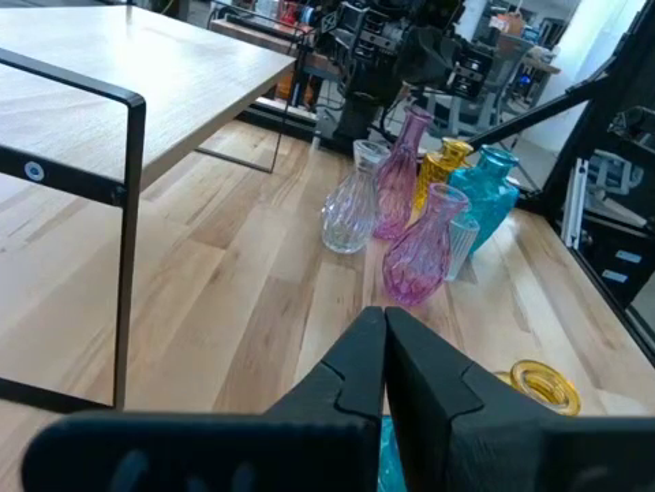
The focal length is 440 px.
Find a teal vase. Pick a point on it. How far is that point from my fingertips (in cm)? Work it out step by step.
Where the fingertips would meet: at (389, 327), depth ≈ 11.0 cm
Teal vase: at (491, 193), depth ≈ 50.3 cm
Forward = object depth - fingertip depth = 50.3 - 11.0 = 39.3 cm
Right of the fingertips ≈ 15.4 cm
Down from the fingertips ≈ -8.3 cm
Distance = sqrt(forward^2 + right^2 + down^2) = sqrt(39.3^2 + 15.4^2 + (-8.3)^2) = 43.0 cm
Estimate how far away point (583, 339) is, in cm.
46.5
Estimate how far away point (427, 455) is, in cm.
7.0
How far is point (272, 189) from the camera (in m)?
0.550
